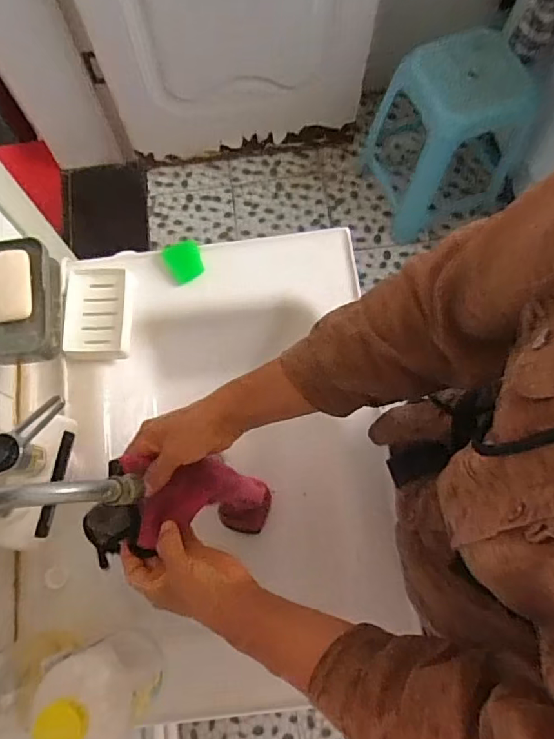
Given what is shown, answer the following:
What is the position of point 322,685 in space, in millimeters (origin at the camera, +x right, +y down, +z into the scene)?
(34, 243, 384)

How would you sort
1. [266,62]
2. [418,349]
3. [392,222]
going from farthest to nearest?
[392,222]
[266,62]
[418,349]

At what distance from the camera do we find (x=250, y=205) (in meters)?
1.668

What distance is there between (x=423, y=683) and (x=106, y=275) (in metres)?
0.603

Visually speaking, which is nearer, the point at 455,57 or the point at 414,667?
the point at 414,667

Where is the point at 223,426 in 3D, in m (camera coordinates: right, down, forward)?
(-0.053, 0.057, 0.501)

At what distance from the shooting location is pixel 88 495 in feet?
1.321

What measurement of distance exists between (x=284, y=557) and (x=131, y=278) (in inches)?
17.28

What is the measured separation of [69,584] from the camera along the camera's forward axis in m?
0.594

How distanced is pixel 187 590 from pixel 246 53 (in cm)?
138.4

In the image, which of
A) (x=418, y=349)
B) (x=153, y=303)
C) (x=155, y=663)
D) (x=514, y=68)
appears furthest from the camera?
(x=514, y=68)

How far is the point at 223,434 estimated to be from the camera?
1.656 feet

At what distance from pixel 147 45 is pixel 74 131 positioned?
1.321 ft

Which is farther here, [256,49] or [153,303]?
[256,49]

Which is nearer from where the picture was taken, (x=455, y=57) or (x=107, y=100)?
(x=455, y=57)

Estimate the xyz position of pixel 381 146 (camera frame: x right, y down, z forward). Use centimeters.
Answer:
(32.4, -69.6, 163.8)

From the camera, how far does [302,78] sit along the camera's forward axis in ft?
4.755

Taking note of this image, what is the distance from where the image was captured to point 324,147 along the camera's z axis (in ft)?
5.490

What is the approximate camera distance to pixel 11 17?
1322mm

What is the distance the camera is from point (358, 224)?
1660mm

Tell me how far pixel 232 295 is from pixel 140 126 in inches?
44.95

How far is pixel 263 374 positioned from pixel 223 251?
296mm

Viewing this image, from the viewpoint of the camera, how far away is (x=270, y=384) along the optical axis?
0.493 m
